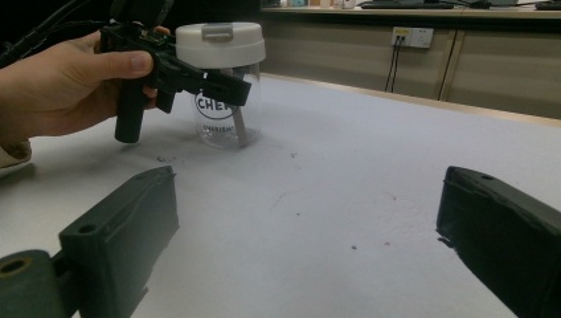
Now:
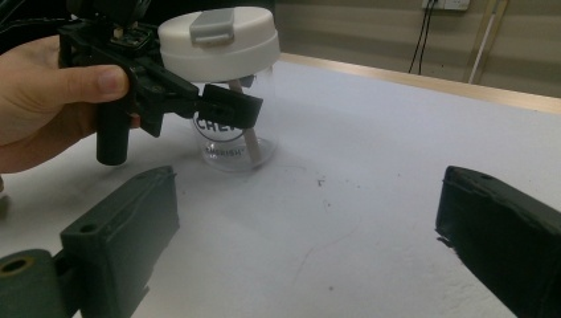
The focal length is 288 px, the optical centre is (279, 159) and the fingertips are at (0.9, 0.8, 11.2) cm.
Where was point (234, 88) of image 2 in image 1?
[230, 74]
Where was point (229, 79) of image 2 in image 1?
[227, 67]
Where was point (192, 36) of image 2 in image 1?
[203, 33]
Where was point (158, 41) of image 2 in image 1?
[173, 40]
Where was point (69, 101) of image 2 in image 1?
[107, 77]
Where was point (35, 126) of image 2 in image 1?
[77, 97]
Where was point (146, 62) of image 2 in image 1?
[167, 51]
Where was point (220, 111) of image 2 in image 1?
[219, 90]
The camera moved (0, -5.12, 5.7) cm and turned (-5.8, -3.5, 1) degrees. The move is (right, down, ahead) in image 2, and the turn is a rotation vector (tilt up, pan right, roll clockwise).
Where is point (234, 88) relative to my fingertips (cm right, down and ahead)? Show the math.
In image 1: (230, 74)
Lens distortion: small
Corrected for the turn = (230, 74) rotated by (5.8, 3.5, -1) degrees = (245, 43)
Parallax in y = 43 - 88 = -45 px
Pixels from centre = 43 - 159 = -116 px
Depth = (focal length * move down - pixels from centre * move ahead) / parallax = (288 * (-5.12) - (-116) * 5.7) / (-45) = (-1474.56 - (-661.2)) / (-45) = -813.36 / (-45) = 18.1 cm
Right of the camera = (x - centre x) * depth / focal length = (234 - 279) * 18.1 / 288 = -2.8 cm
Down from the camera = (y - centre y) * depth / focal length = (88 - 159) * 18.1 / 288 = -4.5 cm
From the fingertips = (right, down, depth) - fingertips = (-2.8, -4.5, 18.1) - (0.9, 0.8, 11.2) = (-3.7, -5.3, 6.9) cm
Is that point where the fingertips would close? no
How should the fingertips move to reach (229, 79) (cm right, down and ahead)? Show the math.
In image 1: (227, 67)
Lens distortion: small
Corrected for the turn = (227, 67) rotated by (5.8, 3.5, -1) degrees = (241, 36)
Parallax in y = 36 - 79 = -43 px
Pixels from centre = 36 - 159 = -123 px
Depth = (focal length * move down - pixels from centre * move ahead) / parallax = (288 * (-5.12) - (-123) * 5.7) / (-43) = (-1474.56 - (-701.1)) / (-43) = -773.46 / (-43) = 18.0 cm
Right of the camera = (x - centre x) * depth / focal length = (229 - 279) * 18.0 / 288 = -3.1 cm
Down from the camera = (y - centre y) * depth / focal length = (79 - 159) * 18.0 / 288 = -5.0 cm
From the fingertips = (right, down, depth) - fingertips = (-3.1, -5.0, 18.0) - (0.9, 0.8, 11.2) = (-4.0, -5.8, 6.8) cm
Is that point where the fingertips would close? no
